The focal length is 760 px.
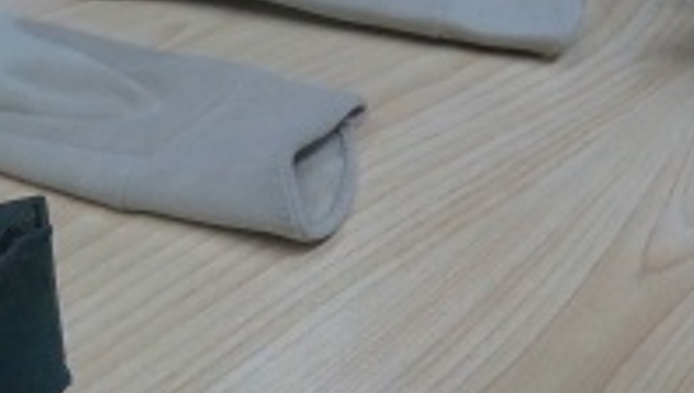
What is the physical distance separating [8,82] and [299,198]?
0.12 meters

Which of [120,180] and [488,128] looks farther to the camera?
[488,128]

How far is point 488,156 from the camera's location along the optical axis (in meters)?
0.26

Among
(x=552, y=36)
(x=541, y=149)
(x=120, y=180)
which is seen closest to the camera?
(x=120, y=180)

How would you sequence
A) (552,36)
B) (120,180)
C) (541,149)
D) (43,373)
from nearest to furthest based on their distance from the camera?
(43,373), (120,180), (541,149), (552,36)

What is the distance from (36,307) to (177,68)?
0.20 metres

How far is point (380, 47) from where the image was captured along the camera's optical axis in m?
0.33

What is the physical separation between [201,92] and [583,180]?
0.435 feet

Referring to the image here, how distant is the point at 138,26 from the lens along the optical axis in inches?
13.27

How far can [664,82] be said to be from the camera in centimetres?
31.6

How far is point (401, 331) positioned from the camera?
0.612ft

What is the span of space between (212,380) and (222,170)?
2.99 inches

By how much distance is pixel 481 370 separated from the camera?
0.583 ft

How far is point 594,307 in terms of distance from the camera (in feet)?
0.65

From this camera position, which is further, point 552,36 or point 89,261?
point 552,36

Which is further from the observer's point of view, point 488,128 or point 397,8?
point 397,8

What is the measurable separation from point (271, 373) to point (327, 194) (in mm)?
72

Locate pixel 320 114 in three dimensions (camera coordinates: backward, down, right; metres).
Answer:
(-0.254, -0.027, -0.009)

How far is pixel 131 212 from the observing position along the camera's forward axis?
0.22 metres

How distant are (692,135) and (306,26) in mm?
167

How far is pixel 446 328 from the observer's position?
7.44 inches

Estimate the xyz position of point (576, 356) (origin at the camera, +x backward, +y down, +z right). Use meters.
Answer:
(-0.183, 0.038, 0.055)

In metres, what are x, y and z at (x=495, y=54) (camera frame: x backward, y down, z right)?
(-0.330, -0.061, 0.064)
